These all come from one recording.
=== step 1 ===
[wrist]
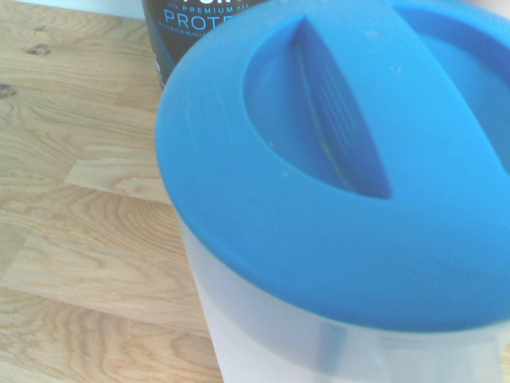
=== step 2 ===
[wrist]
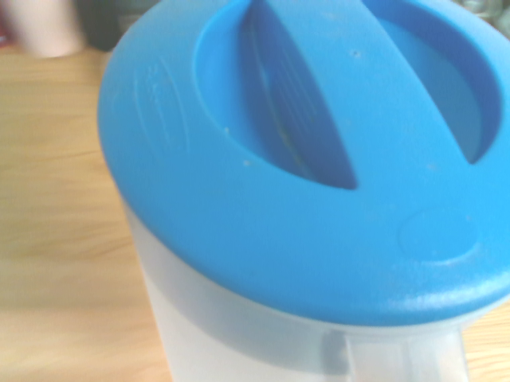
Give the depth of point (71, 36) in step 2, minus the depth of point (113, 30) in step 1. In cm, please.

8.9

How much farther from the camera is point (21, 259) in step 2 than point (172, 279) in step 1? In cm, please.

11.7

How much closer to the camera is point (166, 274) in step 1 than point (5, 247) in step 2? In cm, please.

11.9

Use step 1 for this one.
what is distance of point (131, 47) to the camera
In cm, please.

51.0

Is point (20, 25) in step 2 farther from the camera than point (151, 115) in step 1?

Yes.

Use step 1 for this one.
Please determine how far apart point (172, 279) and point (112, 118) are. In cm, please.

17.8

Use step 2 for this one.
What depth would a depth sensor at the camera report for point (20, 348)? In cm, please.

42.3

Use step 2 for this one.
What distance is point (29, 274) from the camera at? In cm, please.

46.1

